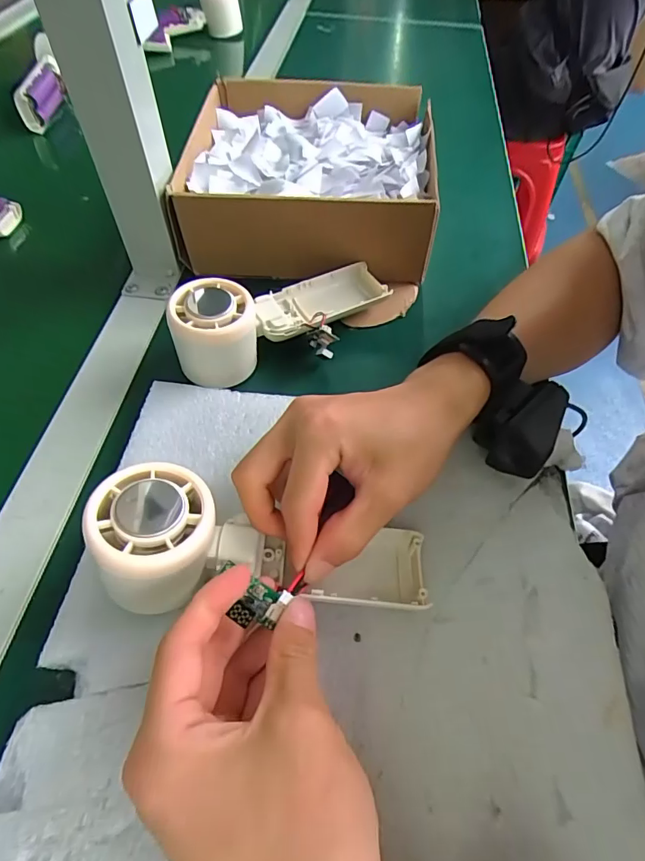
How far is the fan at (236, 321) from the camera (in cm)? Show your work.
Edges: (166, 315), (391, 292)
Actual span ≈ 16.1 cm
Apparent span = √((391 − 166)² + (315 − 292)²) = 226 px
Focal length ≈ 470 px
Depth = focal length × actual span ÷ apparent span = 470 × 16.1 ÷ 226 = 33.5 cm
